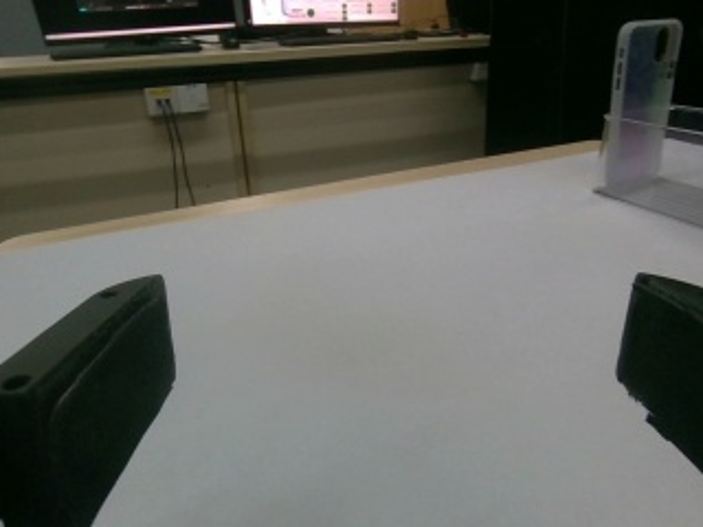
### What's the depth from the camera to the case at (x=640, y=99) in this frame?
43.3 cm

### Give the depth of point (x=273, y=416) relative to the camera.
22.0 cm

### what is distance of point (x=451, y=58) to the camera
134.7 cm

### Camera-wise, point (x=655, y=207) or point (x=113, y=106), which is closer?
point (x=655, y=207)

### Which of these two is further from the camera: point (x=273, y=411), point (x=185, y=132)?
point (x=185, y=132)

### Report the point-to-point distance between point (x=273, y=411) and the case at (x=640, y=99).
42.5 cm

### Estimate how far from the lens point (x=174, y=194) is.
147.0 cm

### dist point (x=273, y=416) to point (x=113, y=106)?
134.2 cm

